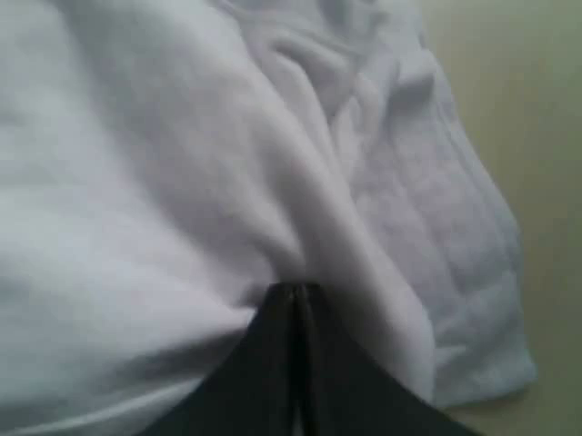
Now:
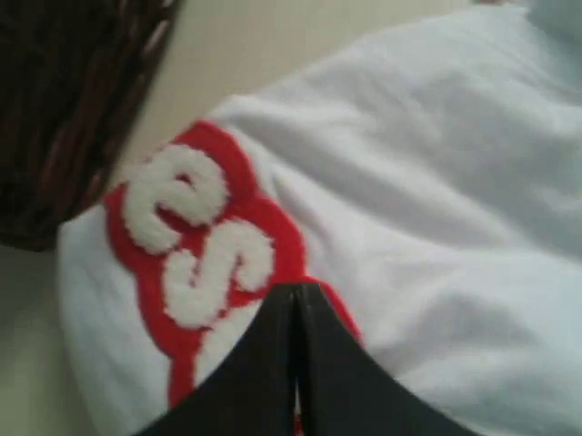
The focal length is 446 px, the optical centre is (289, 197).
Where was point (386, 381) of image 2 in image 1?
on the gripper
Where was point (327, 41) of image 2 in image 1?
out of view
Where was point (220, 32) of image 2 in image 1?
out of view
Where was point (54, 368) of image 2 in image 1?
out of view
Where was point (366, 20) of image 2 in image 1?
out of view
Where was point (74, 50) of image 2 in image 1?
out of view
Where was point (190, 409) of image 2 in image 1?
on the gripper
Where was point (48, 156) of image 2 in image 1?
out of view
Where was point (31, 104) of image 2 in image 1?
out of view
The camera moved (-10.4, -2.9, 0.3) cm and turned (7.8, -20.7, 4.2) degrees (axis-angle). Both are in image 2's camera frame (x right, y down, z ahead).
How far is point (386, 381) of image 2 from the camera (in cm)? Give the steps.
Match in image 1: it moves with the camera, so can't triangulate
Estimated depth ≈ 7.2 cm
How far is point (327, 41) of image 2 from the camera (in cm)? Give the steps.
Match in image 1: out of view, so can't triangulate
Estimated depth ≈ 24.2 cm
